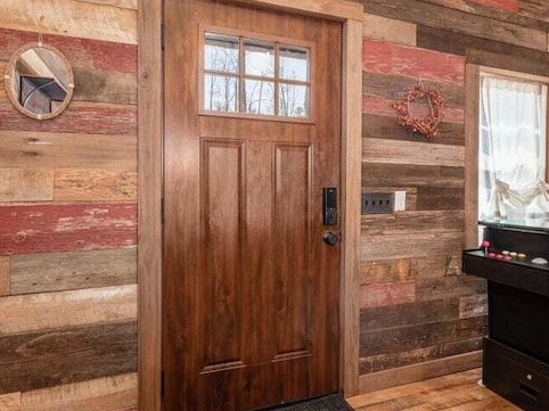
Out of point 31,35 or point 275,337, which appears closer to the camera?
point 31,35

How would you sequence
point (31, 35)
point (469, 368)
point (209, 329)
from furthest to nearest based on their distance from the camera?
point (469, 368) → point (209, 329) → point (31, 35)

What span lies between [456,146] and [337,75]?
95 centimetres

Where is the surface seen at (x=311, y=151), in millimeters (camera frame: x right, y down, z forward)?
(215, -307, 2265)

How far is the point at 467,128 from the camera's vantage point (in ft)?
8.46

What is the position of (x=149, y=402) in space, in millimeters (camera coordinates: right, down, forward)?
(-598, 952, 1993)

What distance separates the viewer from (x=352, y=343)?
2349 mm

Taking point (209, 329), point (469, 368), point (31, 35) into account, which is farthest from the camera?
point (469, 368)

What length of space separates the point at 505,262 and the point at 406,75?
1.24 m

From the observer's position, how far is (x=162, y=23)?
198 centimetres

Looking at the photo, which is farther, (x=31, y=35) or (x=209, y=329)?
(x=209, y=329)

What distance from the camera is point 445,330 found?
260 centimetres

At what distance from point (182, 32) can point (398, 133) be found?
1353 millimetres

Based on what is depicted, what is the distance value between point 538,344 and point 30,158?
8.83 feet

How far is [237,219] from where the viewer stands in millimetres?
2170

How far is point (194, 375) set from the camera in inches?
83.9

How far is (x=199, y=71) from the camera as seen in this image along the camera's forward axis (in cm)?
207

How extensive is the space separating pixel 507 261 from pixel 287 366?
1.33 meters

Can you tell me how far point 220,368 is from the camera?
2.18 meters

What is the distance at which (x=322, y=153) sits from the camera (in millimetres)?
2287

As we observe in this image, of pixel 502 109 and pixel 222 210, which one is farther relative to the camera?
pixel 502 109

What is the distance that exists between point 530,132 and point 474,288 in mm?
1268

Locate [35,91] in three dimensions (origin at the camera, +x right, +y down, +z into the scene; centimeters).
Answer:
(-103, -49, 179)
